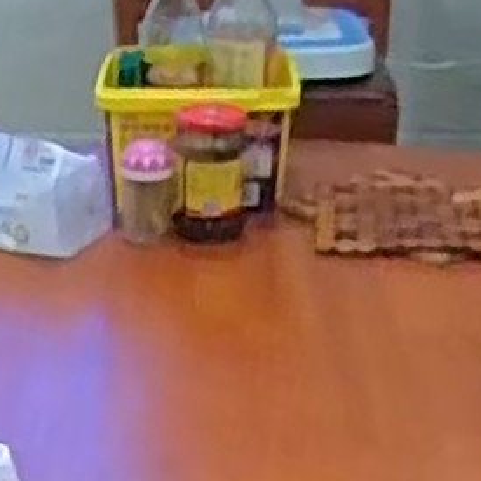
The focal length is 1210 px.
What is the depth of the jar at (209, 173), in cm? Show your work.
Endpoints: (210, 103), (207, 243)
Real size ≈ 12.7 cm
Size in the image = sqrt((210 - 207)^2 + (243 - 103)^2) = 140 px
Depth = focal length * real size / size in the image = 1210 * 12.7 / 140 = 109.8 cm
